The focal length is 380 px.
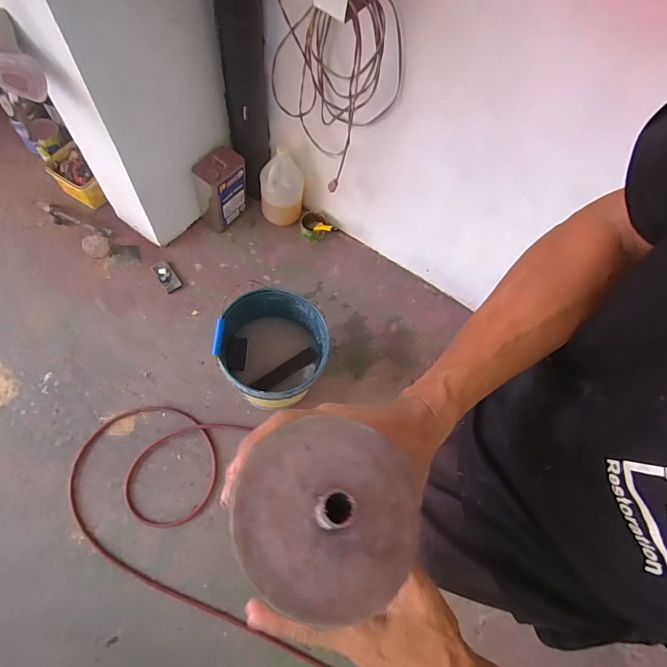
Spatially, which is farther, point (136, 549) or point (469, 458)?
point (136, 549)

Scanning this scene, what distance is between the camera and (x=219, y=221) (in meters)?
1.482

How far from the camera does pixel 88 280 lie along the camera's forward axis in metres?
1.385

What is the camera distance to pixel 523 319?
0.309 m

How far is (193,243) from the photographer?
151.3 cm

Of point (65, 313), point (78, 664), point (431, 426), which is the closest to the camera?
point (431, 426)

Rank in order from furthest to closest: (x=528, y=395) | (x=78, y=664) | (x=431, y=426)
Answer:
(x=78, y=664) > (x=528, y=395) > (x=431, y=426)

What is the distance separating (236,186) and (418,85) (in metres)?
0.680

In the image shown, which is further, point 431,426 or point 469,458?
point 469,458

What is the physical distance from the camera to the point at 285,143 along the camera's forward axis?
1.312 metres

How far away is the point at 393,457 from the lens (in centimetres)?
22.0

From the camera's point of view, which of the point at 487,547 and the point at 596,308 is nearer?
the point at 596,308

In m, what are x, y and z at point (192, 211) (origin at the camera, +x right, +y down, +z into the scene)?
(-0.561, -0.477, 1.516)

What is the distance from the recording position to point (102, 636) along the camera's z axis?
94.3 centimetres

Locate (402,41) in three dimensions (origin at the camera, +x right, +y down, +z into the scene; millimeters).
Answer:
(165, -706, 989)

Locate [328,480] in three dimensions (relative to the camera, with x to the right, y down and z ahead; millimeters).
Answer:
(-3, 80, 200)

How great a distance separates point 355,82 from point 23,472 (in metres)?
1.440

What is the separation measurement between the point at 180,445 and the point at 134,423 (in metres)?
0.170

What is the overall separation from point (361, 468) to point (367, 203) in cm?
132.0

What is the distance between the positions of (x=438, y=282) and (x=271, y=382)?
78.2cm

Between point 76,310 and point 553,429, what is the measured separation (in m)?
1.508

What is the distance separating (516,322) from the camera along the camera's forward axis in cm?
30.9

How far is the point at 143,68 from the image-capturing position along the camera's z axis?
1.069 metres
